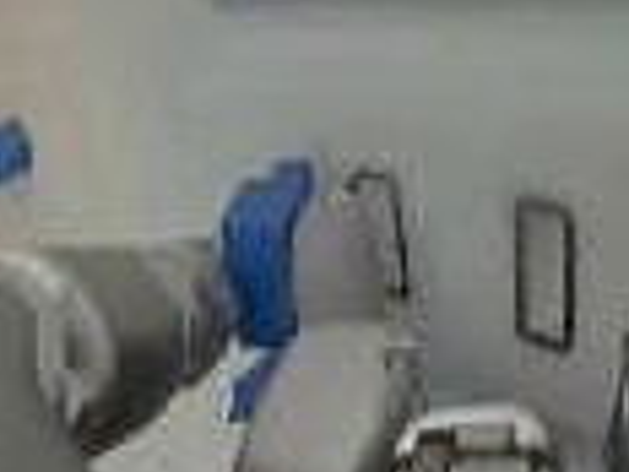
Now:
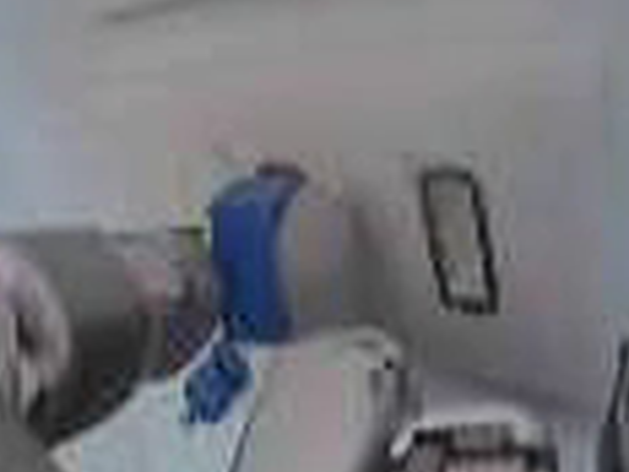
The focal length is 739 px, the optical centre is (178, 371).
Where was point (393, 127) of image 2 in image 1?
[497, 154]
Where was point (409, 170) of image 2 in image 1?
[506, 198]
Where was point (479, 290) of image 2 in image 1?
[557, 326]
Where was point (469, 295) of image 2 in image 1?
[545, 330]
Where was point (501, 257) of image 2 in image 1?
[583, 296]
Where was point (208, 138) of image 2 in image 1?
[308, 136]
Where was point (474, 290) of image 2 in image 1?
[551, 325]
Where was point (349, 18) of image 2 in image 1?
[469, 42]
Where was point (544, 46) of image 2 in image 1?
out of view
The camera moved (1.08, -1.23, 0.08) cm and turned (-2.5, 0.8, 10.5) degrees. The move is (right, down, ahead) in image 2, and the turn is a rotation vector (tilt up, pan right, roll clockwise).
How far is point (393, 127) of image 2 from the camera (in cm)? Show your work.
In image 1: (497, 154)
Lens distortion: too large to triangulate
Estimated depth ≈ 11.6 cm
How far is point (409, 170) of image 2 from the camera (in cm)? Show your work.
In image 1: (506, 198)
Lens distortion: too large to triangulate
Estimated depth ≈ 11.8 cm
